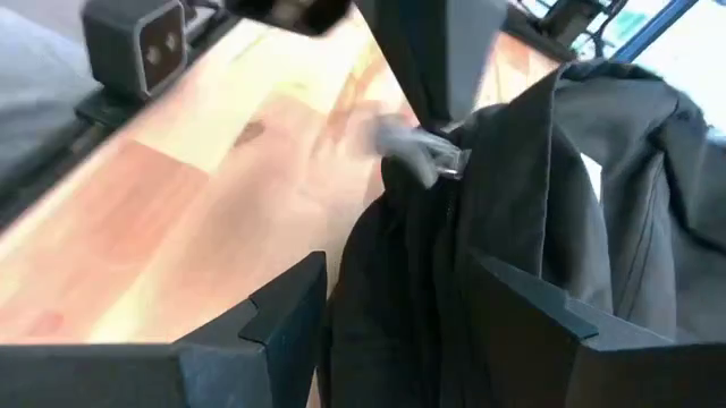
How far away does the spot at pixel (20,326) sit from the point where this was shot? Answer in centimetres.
Depth: 13.3 cm.
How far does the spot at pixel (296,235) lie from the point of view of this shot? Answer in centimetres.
The spot at pixel (296,235) sits about 20.2 cm away.
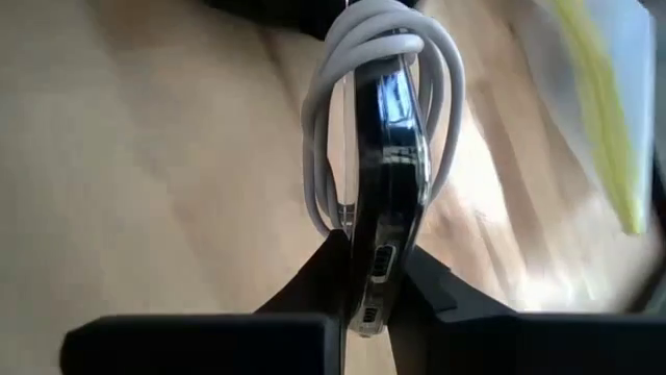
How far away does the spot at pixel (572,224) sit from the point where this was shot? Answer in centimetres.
Depth: 38.7 cm.
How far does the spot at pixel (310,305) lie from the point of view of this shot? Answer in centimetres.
The spot at pixel (310,305) sits about 6.0 cm away.
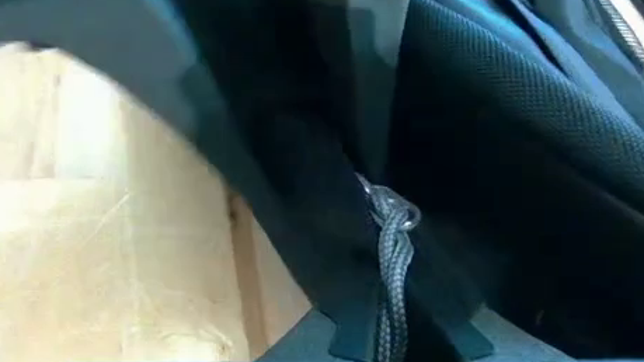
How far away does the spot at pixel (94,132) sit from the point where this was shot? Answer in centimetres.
Depth: 19.3 cm.
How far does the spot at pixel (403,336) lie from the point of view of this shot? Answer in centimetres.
The spot at pixel (403,336) sits about 8.3 cm away.
